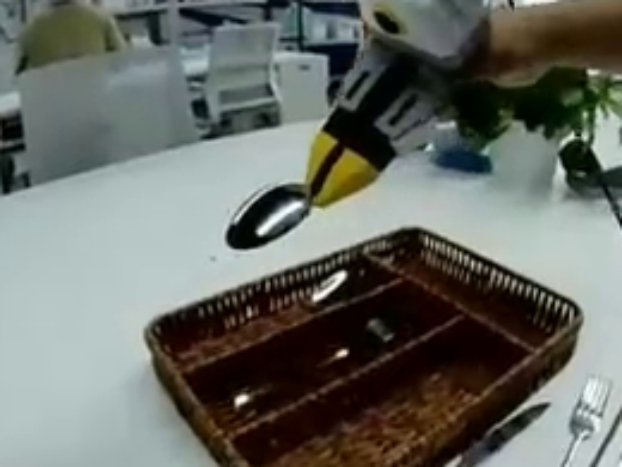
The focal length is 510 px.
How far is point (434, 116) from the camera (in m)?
0.33
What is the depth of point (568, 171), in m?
0.89
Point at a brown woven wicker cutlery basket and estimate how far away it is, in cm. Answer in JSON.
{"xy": [367, 377], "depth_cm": 40.0}
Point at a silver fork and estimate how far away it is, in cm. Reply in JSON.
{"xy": [580, 425], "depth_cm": 38.7}
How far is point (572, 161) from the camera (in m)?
0.89
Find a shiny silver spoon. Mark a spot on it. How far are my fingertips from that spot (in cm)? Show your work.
Where the fingertips would meet: at (327, 458), depth ≈ 12.4 cm
Shiny silver spoon: at (269, 214), depth ≈ 33.1 cm
Forward = object depth − fingertip depth = 33.1 − 12.4 = 20.7 cm
Right of the fingertips ≈ -4.2 cm
Down from the fingertips ≈ -8.3 cm
Straight-line distance = √(forward² + right² + down²) = √(20.7² + (-4.2)² + (-8.3)²) = 22.7 cm
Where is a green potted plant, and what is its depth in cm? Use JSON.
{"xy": [558, 106], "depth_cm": 73.2}
